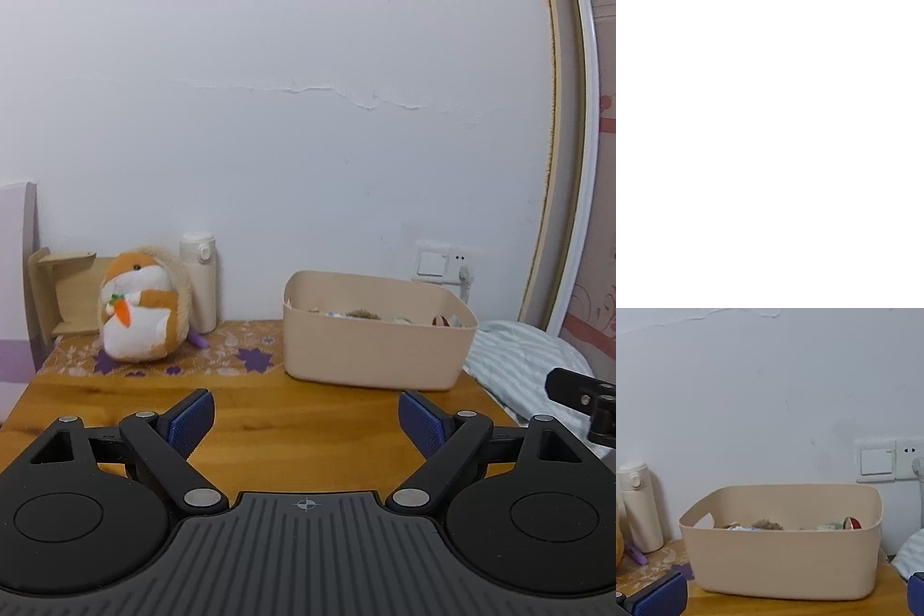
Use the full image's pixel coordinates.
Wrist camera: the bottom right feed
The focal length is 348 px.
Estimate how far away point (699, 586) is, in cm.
50.9
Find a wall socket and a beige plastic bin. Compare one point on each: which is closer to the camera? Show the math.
Wall socket: at (908, 457), depth ≈ 70.7 cm
Beige plastic bin: at (785, 554), depth ≈ 44.1 cm
Depths: 44.1 < 70.7
Closer to the camera: beige plastic bin
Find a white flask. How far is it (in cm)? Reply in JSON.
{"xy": [640, 505], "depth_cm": 61.3}
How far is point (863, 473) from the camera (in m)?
0.708
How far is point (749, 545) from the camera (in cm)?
44.5
